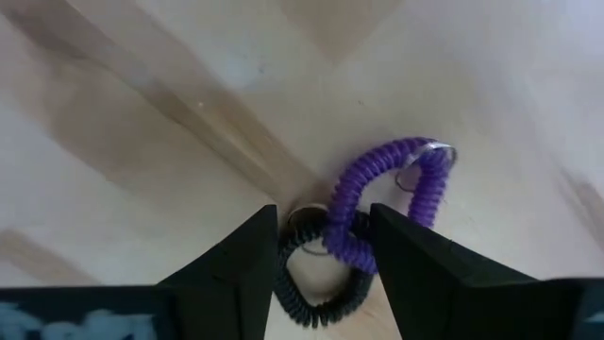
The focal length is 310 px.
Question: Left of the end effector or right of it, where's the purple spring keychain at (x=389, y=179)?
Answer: right

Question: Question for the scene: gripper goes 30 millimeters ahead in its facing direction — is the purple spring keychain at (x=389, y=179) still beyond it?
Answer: No.

